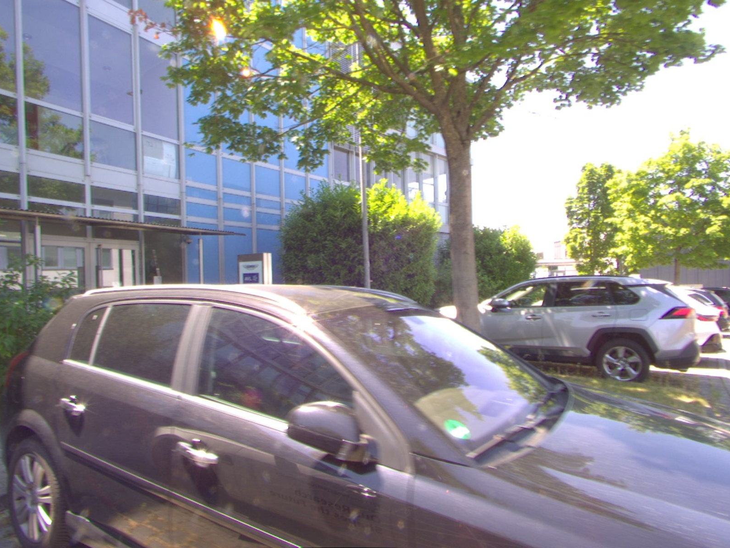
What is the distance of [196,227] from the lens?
32.2 feet

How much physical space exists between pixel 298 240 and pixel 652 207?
1860 cm

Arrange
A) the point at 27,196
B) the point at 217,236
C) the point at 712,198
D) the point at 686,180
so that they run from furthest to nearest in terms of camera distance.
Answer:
the point at 686,180
the point at 712,198
the point at 217,236
the point at 27,196

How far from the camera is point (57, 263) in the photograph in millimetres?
12841

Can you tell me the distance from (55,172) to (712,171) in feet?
79.4

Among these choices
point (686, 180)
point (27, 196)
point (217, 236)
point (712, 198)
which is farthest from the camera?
point (686, 180)

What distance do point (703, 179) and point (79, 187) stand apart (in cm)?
2432

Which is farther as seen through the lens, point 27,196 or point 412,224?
point 412,224

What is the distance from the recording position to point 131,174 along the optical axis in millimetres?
10208

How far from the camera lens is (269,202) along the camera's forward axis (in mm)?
13961

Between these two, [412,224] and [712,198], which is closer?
[412,224]

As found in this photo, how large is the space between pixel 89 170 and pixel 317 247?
17.3 ft

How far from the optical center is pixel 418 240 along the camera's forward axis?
12.3 metres

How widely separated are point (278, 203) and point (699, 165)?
1930 centimetres

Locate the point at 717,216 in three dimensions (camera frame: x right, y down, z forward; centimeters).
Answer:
(1509, -234, 2000)

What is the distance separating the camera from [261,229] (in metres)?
13.7

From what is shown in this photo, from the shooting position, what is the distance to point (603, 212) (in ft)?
85.7

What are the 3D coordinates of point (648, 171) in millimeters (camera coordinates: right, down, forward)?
(13028, -4538, 21415)

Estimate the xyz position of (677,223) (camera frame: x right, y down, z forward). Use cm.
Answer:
(1396, -217, 2082)

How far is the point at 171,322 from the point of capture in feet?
7.00

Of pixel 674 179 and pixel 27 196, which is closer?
pixel 27 196

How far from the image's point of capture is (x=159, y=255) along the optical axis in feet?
39.1

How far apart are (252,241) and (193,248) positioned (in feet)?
6.83
